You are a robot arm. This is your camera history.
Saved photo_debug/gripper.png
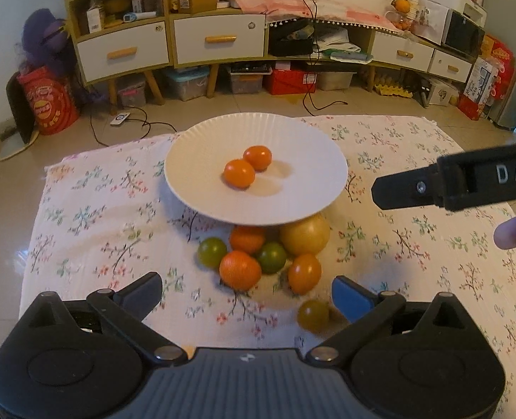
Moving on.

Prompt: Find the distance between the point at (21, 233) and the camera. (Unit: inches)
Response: The point at (21, 233) sits about 23.8 inches away.

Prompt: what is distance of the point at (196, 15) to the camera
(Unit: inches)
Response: The camera is 30.6 inches from the point at (196, 15).

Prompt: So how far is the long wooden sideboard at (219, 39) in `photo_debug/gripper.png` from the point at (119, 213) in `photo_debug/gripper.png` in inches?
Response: Around 35.3 inches, point to point.

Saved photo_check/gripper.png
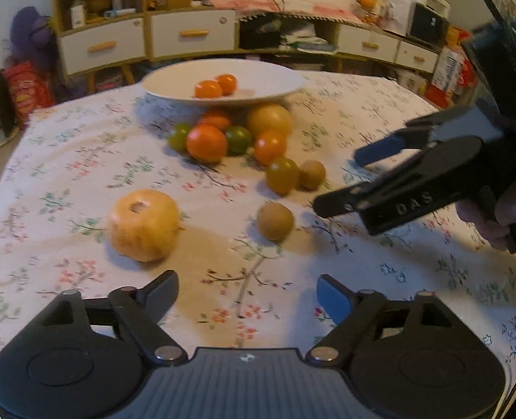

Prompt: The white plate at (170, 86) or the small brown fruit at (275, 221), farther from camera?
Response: That's the white plate.

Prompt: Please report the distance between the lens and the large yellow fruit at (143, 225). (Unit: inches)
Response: It's roughly 5.7 inches from the lens.

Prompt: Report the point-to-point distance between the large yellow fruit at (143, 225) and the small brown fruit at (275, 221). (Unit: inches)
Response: Around 3.3 inches, point to point.

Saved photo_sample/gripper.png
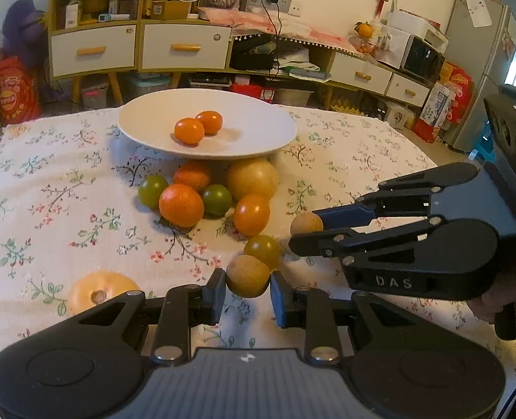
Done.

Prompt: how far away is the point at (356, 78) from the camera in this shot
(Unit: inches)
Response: Roughly 49.9 inches.

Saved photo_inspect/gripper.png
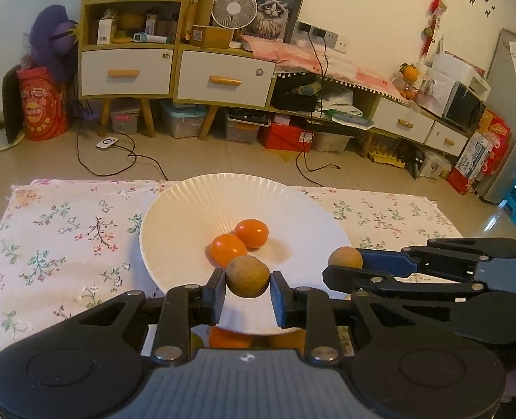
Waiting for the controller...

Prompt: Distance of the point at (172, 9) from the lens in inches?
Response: Its depth is about 30.9 inches.

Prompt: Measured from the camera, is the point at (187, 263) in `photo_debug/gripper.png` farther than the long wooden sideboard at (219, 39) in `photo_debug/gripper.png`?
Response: no

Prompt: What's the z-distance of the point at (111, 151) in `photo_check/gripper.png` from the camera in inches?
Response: Maybe 9.6 inches.

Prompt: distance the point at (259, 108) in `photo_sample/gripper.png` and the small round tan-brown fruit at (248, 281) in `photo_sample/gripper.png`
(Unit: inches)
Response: Around 10.8 inches, point to point.

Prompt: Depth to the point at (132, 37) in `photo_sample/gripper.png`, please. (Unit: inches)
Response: I'd say 30.7 inches.

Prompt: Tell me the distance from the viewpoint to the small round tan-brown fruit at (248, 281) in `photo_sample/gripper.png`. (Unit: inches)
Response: About 5.8 inches.

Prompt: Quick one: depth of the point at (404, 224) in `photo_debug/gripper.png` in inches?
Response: That's 11.5 inches.

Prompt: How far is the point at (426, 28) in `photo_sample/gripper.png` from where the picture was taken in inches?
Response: It's 42.1 inches away.

